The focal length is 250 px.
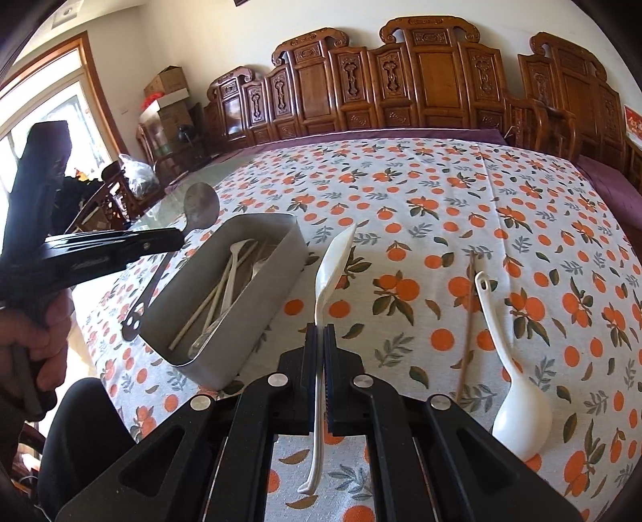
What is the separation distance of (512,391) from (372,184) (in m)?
0.375

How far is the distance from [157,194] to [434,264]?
78.68 inches

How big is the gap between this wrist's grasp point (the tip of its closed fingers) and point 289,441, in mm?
99

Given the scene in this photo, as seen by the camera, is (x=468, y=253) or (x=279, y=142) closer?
(x=468, y=253)

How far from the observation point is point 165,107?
4.471 feet

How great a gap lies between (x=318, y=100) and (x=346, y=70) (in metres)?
0.255

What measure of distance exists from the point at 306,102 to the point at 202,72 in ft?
3.598

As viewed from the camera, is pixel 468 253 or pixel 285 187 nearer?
pixel 468 253

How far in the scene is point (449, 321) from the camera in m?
0.193

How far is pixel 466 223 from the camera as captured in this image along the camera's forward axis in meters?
0.276

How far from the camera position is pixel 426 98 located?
91.1 centimetres

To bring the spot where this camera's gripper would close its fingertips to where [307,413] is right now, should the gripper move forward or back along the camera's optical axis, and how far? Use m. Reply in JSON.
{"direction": "back", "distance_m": 0.062}

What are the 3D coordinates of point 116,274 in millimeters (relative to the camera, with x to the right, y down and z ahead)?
(-504, 8, 460)

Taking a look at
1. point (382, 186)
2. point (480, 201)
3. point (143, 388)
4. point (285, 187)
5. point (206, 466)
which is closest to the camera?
point (206, 466)

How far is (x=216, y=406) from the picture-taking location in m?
0.066

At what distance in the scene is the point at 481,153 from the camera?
16.60 inches

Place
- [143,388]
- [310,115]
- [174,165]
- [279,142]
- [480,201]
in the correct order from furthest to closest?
1. [174,165]
2. [279,142]
3. [310,115]
4. [480,201]
5. [143,388]

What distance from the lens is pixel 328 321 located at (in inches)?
9.03

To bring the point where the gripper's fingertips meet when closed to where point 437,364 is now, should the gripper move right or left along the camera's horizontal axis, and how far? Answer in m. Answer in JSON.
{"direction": "right", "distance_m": 0.093}

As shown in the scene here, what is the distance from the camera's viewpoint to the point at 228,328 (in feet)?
0.635

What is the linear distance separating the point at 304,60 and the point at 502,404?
1.644 m

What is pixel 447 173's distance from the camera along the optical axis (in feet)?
1.251

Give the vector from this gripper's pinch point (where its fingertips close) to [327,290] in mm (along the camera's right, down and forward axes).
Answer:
(3, -26, 6)

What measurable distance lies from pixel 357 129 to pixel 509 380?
135.7cm

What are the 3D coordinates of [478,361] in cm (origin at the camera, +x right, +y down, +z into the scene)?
(12.7, 7.3, 15.9)

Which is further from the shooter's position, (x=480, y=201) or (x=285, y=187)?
(x=285, y=187)

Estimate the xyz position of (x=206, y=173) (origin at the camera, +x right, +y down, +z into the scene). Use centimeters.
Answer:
(-44.8, -38.7, 85.7)
